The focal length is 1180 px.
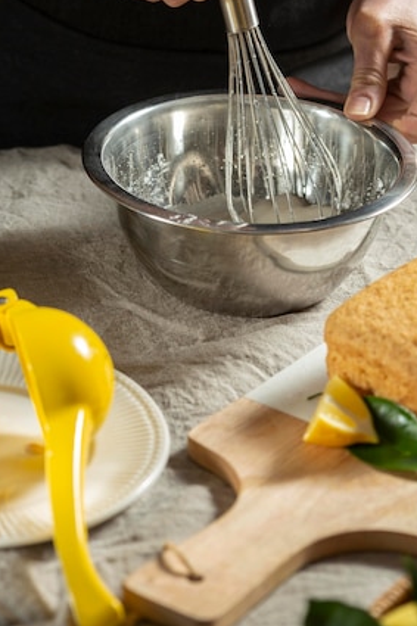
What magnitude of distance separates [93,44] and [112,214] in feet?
0.76

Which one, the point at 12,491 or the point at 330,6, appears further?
the point at 330,6

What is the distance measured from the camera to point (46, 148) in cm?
140

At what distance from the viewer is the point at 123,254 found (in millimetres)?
1188

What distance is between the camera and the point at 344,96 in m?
1.20

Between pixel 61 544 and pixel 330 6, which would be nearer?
pixel 61 544

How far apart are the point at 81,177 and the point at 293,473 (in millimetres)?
592

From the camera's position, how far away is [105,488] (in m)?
0.82

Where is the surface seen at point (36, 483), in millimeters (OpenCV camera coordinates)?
(-120, 119, 825)

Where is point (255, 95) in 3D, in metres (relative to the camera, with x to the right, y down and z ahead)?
(0.05, -0.22, 1.20)

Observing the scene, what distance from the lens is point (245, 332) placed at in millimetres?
1059

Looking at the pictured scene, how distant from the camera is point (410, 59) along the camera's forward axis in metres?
1.21

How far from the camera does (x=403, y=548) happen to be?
794mm

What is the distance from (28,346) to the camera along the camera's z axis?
0.83 metres

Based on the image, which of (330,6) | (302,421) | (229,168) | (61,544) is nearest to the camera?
(61,544)

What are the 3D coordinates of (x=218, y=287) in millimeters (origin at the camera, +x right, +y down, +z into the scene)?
(9, -22, 1043)

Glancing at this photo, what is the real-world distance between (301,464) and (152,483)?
109mm

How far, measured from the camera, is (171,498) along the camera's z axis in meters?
0.84

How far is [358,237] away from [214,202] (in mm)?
180

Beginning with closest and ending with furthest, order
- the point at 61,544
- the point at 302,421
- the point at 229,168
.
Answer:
the point at 61,544
the point at 302,421
the point at 229,168

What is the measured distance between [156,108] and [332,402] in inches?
16.9

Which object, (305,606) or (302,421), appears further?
(302,421)

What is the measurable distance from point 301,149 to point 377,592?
1.81ft
